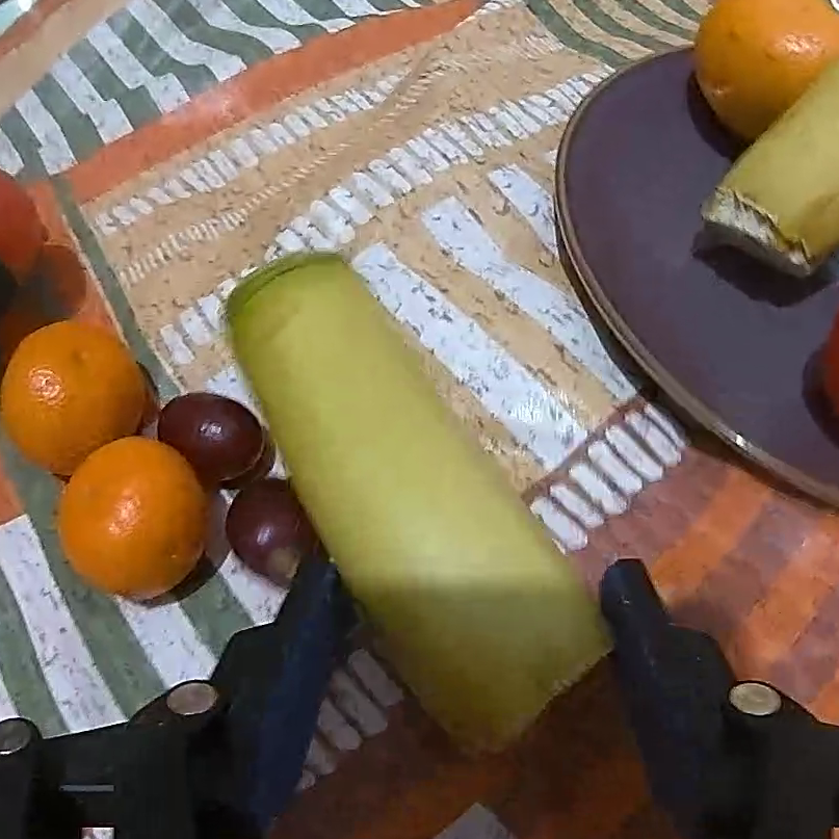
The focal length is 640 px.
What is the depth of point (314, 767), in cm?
10.8
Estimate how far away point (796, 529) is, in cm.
12.4
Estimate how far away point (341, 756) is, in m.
0.110
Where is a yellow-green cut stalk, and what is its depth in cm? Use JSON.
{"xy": [488, 621], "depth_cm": 9.7}
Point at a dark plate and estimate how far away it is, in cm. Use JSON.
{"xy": [725, 335], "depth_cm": 15.5}
